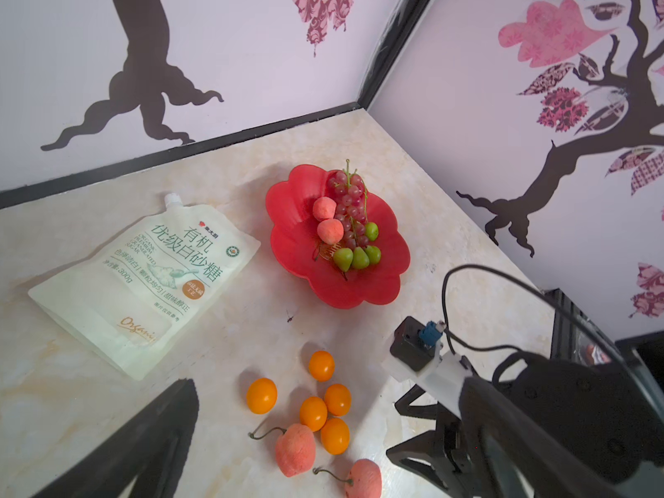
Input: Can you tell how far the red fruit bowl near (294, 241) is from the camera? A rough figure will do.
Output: Somewhere near 45 centimetres.
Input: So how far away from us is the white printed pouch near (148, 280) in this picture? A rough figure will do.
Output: It's 32 centimetres away.
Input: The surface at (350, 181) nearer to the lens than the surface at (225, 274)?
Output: No
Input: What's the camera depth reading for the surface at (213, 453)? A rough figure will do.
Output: Estimated at 28 centimetres.
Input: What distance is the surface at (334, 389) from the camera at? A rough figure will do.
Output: Maybe 34 centimetres.
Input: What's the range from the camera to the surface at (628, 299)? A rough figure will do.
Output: Roughly 68 centimetres.
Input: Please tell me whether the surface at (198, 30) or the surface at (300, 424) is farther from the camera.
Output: The surface at (198, 30), I'd say.
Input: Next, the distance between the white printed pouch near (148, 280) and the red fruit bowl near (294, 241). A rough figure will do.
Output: ~20 centimetres
